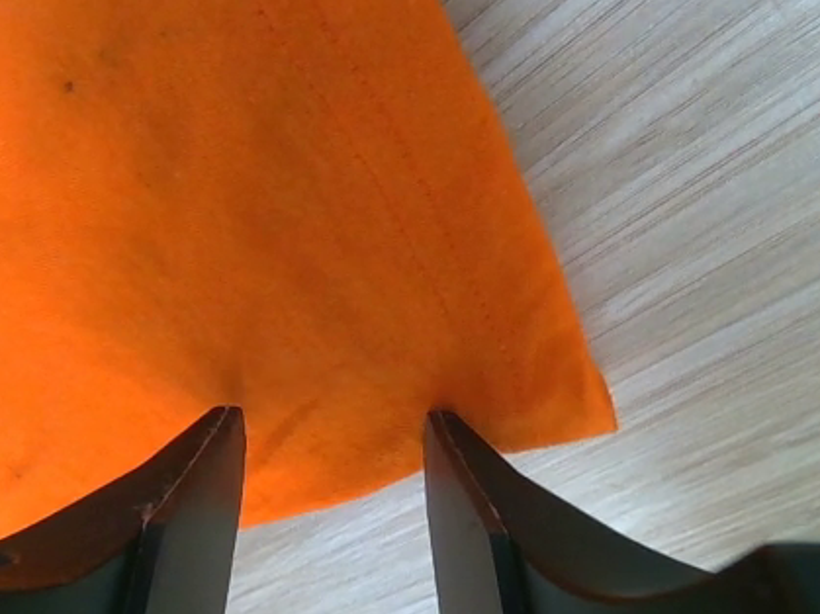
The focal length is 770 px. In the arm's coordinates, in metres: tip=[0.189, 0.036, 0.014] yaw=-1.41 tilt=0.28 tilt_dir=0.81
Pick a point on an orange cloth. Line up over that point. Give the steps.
Orange cloth: pixel (98, 151)
Where the gripper would land: (332, 415)
Offset right in the image ≈ -0.039 m
Offset up in the image ≈ 0.053 m
Image right, in the arm's axes = (cos(yaw), sin(yaw)) = (cos(-1.41), sin(-1.41)) = (0.160, -0.987)
Image up, in the arm's axes = (-sin(yaw), cos(yaw)) = (0.987, 0.160)
Move = offset right × image right + offset up × image up = -0.039 × (0.160, -0.987) + 0.053 × (0.987, 0.160) = (0.046, 0.047) m
New position = tip + move = (0.189, 0.036) + (0.046, 0.047) = (0.235, 0.083) m
Distance to move = √(0.046² + 0.047²) = 0.066 m
Lined up already (within 0.02 m)? 0.066 ≥ 0.02, so no
